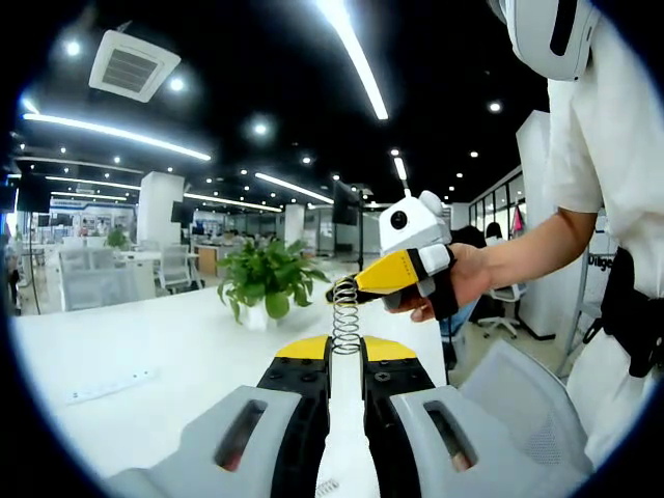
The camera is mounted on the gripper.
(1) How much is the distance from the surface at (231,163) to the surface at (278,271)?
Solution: Approximately 4.88 meters.
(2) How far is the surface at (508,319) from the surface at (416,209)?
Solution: Looks like 2.82 meters.
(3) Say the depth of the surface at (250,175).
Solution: Close to 5.21 meters.
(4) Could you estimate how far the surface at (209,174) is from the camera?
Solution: Estimated at 4.85 meters.
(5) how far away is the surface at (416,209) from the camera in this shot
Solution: 0.25 meters, roughly.
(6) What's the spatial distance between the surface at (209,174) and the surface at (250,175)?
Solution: Approximately 1.18 meters.
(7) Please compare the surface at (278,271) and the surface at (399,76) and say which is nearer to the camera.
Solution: The closer one is the surface at (278,271).
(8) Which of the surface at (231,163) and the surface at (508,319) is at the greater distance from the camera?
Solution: That's the surface at (231,163).
